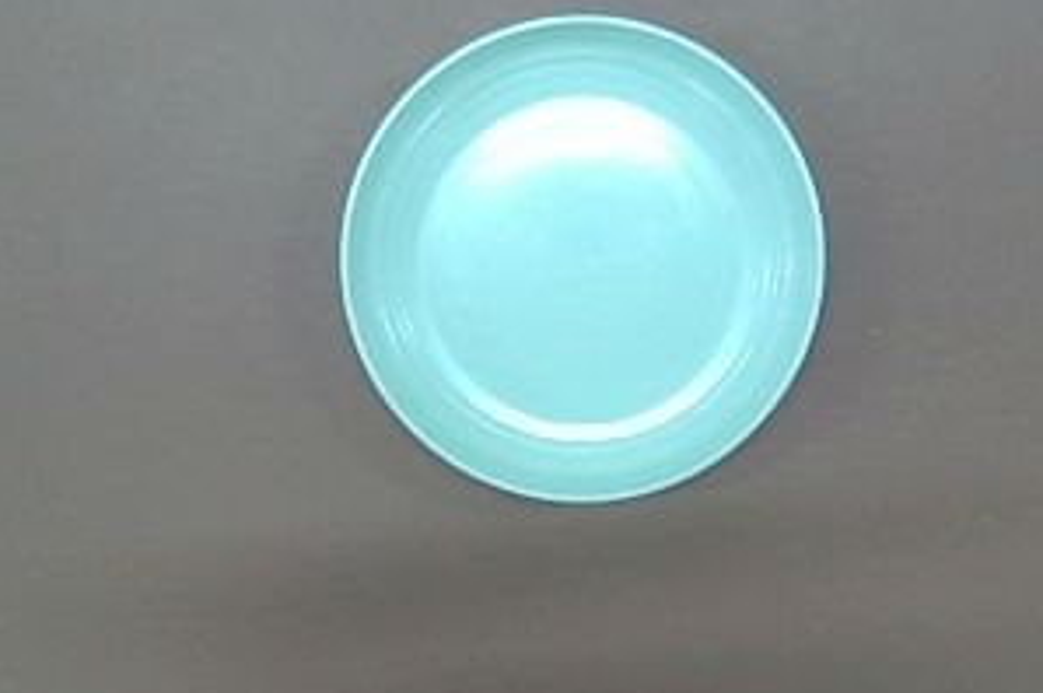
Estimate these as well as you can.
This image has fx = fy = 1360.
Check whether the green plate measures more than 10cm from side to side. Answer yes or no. yes
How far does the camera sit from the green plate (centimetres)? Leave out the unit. 57.1
